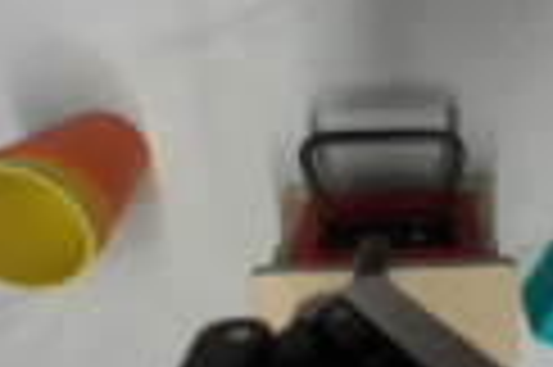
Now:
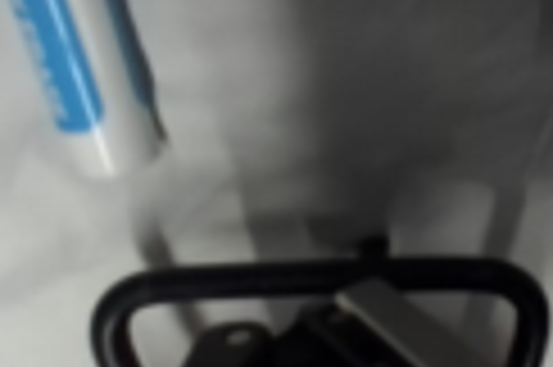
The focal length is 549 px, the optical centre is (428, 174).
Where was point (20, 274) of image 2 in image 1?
[257, 9]
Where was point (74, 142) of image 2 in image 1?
out of view
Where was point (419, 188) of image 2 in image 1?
out of view
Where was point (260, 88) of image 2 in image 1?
out of view
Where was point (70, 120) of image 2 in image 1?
out of view
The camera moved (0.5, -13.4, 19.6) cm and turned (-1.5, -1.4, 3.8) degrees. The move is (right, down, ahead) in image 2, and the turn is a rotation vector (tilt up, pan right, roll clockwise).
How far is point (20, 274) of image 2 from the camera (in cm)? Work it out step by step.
Same point in image 1: (257, 9)
Lens distortion: small
Corrected for the turn = (257, 9) rotated by (1.5, 1.4, -3.8) degrees = (259, 6)
Shift in y = 6 - 274 = -268 px
Pixels from centre = 6 - 174 = -168 px
Depth = (focal length * move down - pixels from centre * move ahead) / shift = (549 * (-13.4) - (-168) * 19.6) / (-268) = (-7356.6 - (-3292.8)) / (-268) = -4063.8 / (-268) = 15.2 cm
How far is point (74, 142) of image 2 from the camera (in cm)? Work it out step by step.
Same point in image 1: out of view, so can't triangulate
Depth: about 11.6 cm
